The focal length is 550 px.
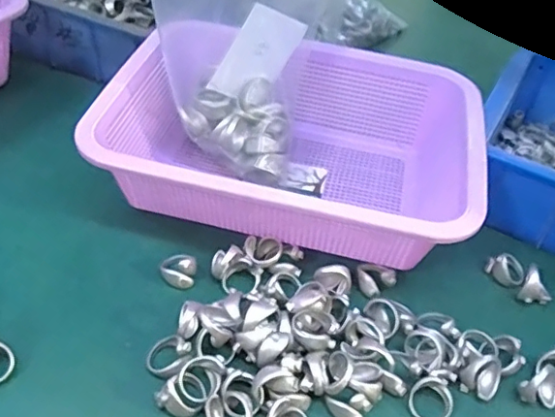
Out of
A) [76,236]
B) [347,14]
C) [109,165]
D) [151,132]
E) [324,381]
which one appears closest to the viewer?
[324,381]

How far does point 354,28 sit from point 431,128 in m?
0.187

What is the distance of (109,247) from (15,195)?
3.73 inches

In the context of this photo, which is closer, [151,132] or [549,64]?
[151,132]

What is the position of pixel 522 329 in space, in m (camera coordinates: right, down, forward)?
(0.163, 0.080, 0.369)

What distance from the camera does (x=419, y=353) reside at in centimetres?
34.1

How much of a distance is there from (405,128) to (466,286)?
0.150 metres

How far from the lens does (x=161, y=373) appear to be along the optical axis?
1.047 feet

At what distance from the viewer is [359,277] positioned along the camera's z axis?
37.9 centimetres

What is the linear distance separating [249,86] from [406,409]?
259 mm

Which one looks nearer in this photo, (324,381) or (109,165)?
(324,381)

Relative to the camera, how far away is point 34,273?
370 millimetres

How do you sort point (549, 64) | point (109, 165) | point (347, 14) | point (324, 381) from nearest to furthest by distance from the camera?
point (324, 381) → point (109, 165) → point (549, 64) → point (347, 14)

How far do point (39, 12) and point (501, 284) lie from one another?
44.8 centimetres

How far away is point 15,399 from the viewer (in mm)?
307

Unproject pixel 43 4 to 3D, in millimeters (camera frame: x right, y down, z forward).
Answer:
(-204, -177, 482)

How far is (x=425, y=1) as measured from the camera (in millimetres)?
702

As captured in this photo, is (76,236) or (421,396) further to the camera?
(76,236)

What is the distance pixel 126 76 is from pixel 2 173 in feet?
0.417

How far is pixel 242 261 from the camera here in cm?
36.8

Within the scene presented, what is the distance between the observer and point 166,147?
449 millimetres

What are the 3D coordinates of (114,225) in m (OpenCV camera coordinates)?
(-0.120, 0.012, 0.408)

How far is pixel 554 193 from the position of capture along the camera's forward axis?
38.4 centimetres
